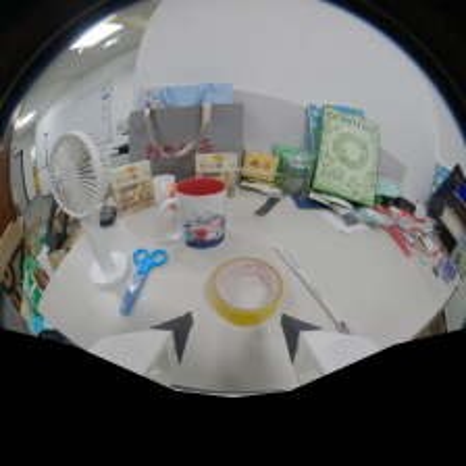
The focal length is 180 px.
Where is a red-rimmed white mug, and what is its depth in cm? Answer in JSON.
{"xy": [198, 211], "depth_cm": 25.6}
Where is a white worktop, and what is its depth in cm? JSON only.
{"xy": [344, 265], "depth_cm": 27.3}
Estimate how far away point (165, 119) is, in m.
0.349
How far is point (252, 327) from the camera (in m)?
0.189
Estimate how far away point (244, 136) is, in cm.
52.6
